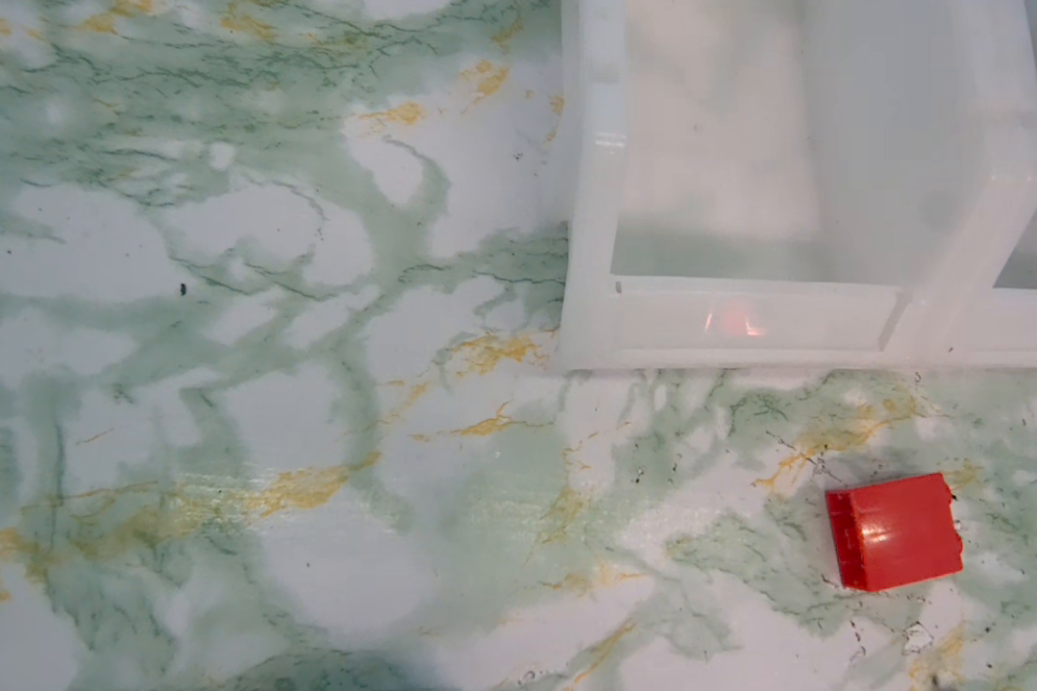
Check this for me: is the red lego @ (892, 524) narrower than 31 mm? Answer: No
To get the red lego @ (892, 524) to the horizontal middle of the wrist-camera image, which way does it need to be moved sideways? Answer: Left
